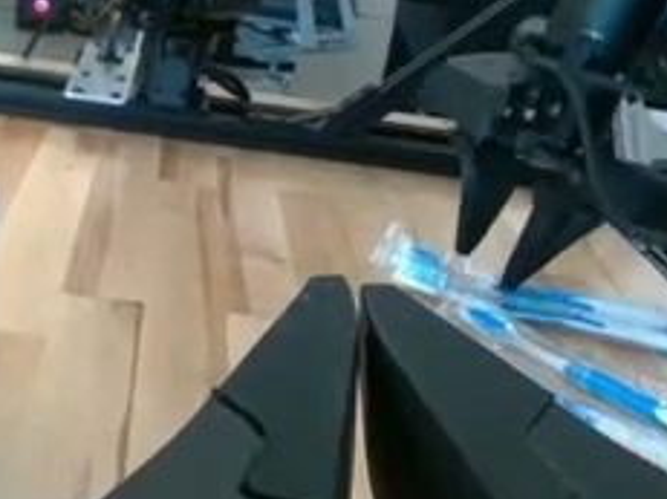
[request] I'm trying to figure out if the spot at pixel (411, 165) or the spot at pixel (576, 341) is closer to the camera. Which? Answer in JSON.
[reply] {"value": "spot at pixel (576, 341)"}
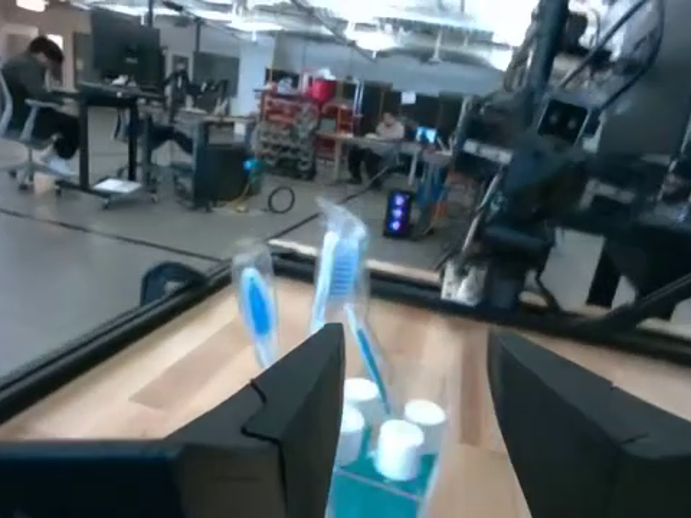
[request] I'm trying to figure out if the spot at pixel (506, 146) or the spot at pixel (589, 466) is closer to the camera. Which? Answer in JSON.
[reply] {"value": "spot at pixel (589, 466)"}
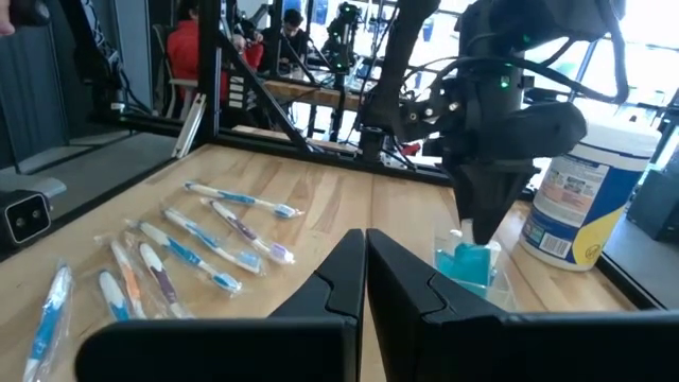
[request] I'm trying to figure out if the spot at pixel (651, 200) or the spot at pixel (587, 180) is closer to the camera. Which? Answer in JSON.
[reply] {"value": "spot at pixel (587, 180)"}
